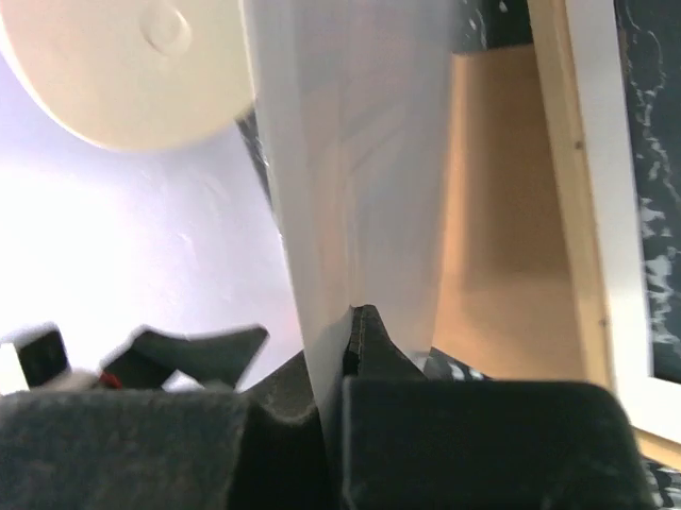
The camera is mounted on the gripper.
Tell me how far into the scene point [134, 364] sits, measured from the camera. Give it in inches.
roughly 16 in
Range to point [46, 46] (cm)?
roughly 37 cm
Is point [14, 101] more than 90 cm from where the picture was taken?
no
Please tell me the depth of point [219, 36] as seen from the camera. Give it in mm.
roughly 443 mm
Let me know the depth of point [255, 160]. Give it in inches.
roughly 30 in
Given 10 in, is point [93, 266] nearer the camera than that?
no
